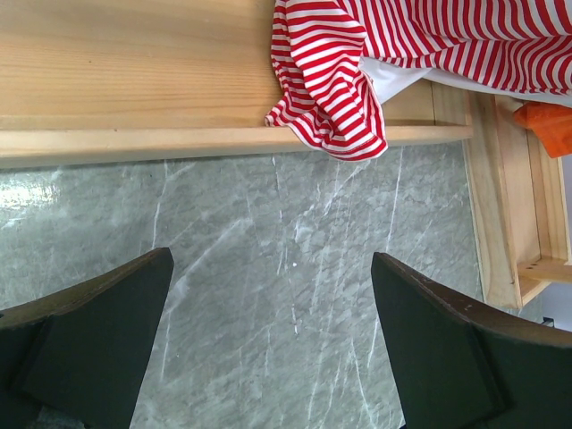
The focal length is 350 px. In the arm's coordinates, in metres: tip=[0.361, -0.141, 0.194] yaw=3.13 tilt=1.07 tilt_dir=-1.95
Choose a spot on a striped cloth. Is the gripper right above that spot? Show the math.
Striped cloth: at (323, 29)
Going straight down, the gripper lands at: (163, 249)
Error right in the image ~ 0.089 m
Error up in the image ~ 0.175 m
Image right, in the arm's axes = (cos(yaw), sin(yaw)) = (cos(3.13), sin(3.13)) = (-1.000, 0.012)
Image up, in the arm's axes = (-sin(yaw), cos(yaw)) = (-0.012, -1.000)
Move = error right * image right + error up * image up = 0.089 * (-1.000, 0.012) + 0.175 * (-0.012, -1.000) = (-0.091, -0.174) m
New position = tip + move = (0.361, -0.141) + (-0.091, -0.174) = (0.270, -0.315) m
Distance to move = sqrt((-0.091)**2 + (-0.174)**2) = 0.196 m
Lined up (within 0.02 m)? 0.196 >= 0.02, so no
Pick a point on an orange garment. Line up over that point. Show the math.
Orange garment: at (547, 120)
Going straight down, the gripper lands at: (163, 249)
Error right in the image ~ 0.321 m
Error up in the image ~ 0.133 m
Image right, in the arm's axes = (cos(yaw), sin(yaw)) = (cos(3.13), sin(3.13)) = (-1.000, 0.012)
Image up, in the arm's axes = (-sin(yaw), cos(yaw)) = (-0.012, -1.000)
Move = error right * image right + error up * image up = 0.321 * (-1.000, 0.012) + 0.133 * (-0.012, -1.000) = (-0.323, -0.129) m
New position = tip + move = (0.361, -0.141) + (-0.323, -0.129) = (0.038, -0.270) m
Distance to move = sqrt((-0.323)**2 + (-0.129)**2) = 0.348 m
Lined up to begin with (within 0.02 m)? 0.348 >= 0.02, so no
